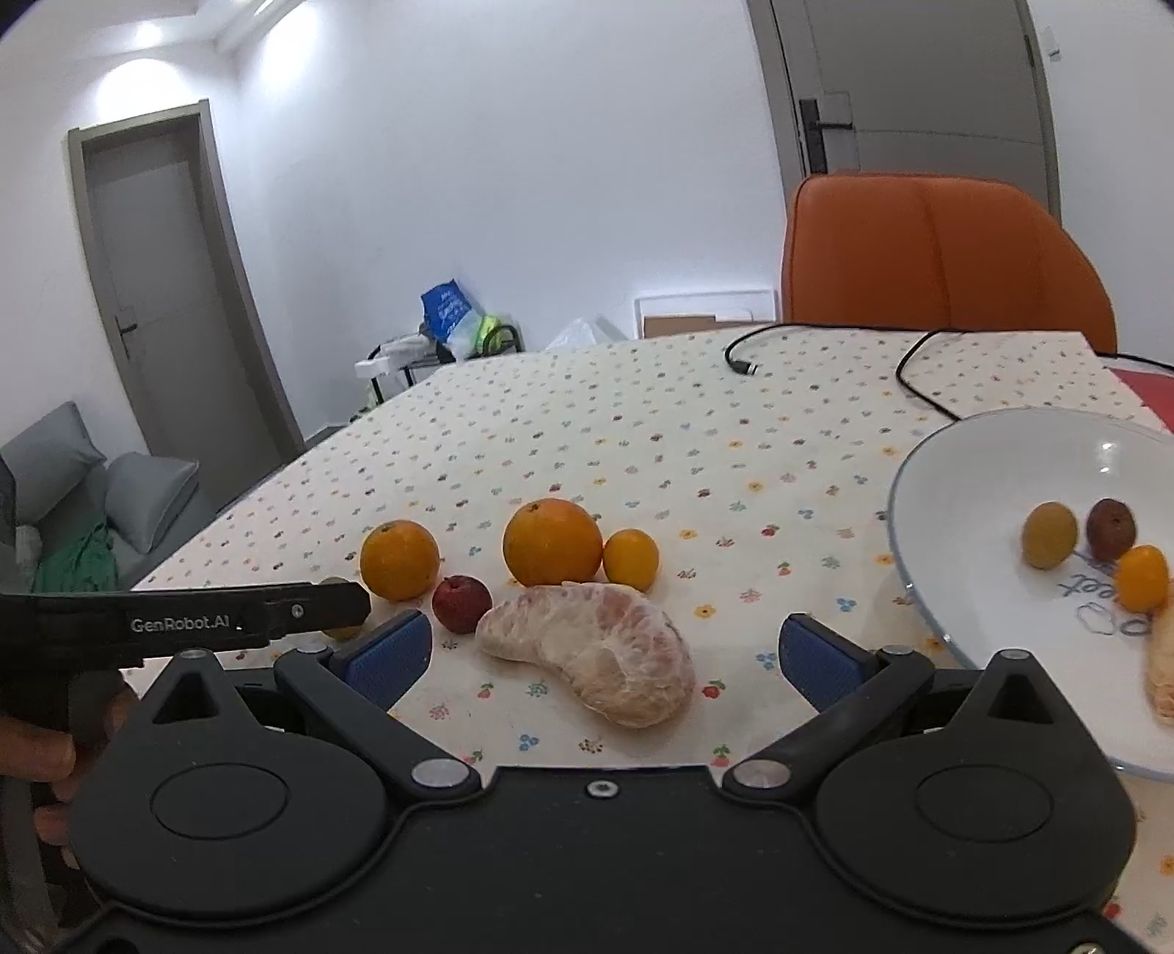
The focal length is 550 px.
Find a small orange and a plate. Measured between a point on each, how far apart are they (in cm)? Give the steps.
Small orange: at (629, 555), depth ≈ 21.9 cm
Plate: at (963, 494), depth ≈ 19.6 cm
Difference across the image ≈ 14.4 cm
Depth difference = 21.9 − 19.6 = 2.3 cm
Distance = √(difference across the image² + depth difference²) = √(14.4² + 2.3²) = 14.6 cm
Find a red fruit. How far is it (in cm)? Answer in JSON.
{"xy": [462, 601], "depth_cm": 21.8}
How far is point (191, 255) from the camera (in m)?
1.92
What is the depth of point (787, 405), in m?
0.35
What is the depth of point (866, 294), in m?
0.52
